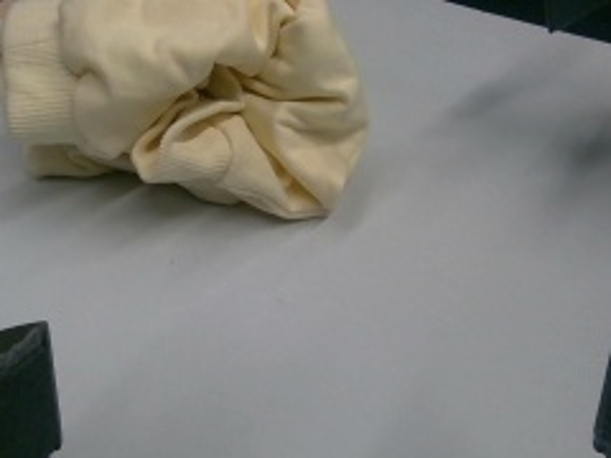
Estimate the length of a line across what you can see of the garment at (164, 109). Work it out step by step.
Real span ≈ 15.0 cm
Opposite edges: (3, 109), (365, 109)
Apparent span = 365 − 3 = 362 px
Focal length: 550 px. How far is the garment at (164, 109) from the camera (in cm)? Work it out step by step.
Distance from the camera = focal length × real span / apparent span = 550 × 15.0 / 362 = 22.8 cm
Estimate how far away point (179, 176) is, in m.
0.216
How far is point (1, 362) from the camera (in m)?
0.071
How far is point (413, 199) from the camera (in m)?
0.282
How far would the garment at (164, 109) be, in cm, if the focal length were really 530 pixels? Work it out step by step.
Distance from the camera = focal length × real span / apparent span = 530 × 15.0 / 362 = 22.0 cm
